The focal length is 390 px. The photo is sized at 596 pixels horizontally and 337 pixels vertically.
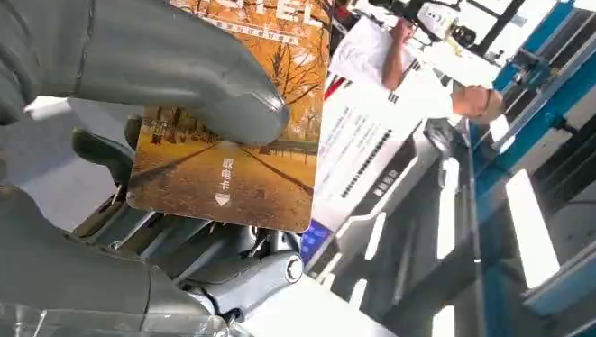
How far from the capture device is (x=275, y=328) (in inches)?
128.06

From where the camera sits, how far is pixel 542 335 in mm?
2109

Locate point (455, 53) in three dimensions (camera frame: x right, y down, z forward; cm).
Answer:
(161.7, -118.5, 412.8)

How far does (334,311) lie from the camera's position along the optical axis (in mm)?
3575

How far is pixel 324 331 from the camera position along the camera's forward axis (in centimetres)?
337.0

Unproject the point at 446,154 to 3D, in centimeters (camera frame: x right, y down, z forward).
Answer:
(173.5, -16.3, 468.8)

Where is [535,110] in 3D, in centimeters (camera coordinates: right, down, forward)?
(224.6, -55.3, 383.9)

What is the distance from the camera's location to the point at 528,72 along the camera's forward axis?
393.9 centimetres

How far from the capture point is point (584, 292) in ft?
6.84

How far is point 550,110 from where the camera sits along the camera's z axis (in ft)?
12.27

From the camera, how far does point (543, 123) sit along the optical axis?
380.4cm

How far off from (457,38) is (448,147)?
125.9 cm

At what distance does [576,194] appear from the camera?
9.519 feet
